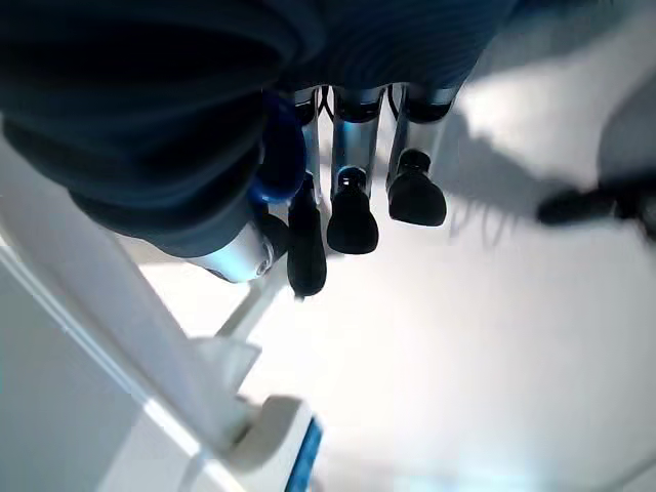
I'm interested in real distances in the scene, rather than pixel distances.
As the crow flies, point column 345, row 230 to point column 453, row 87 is 6 centimetres.
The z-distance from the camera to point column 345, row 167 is 14 centimetres.
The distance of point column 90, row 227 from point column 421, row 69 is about 17 centimetres.
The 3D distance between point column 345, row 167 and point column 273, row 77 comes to 9 centimetres.
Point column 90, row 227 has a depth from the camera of 17 centimetres.
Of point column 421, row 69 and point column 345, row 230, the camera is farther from point column 345, row 230.
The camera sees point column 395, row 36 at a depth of 7 centimetres.
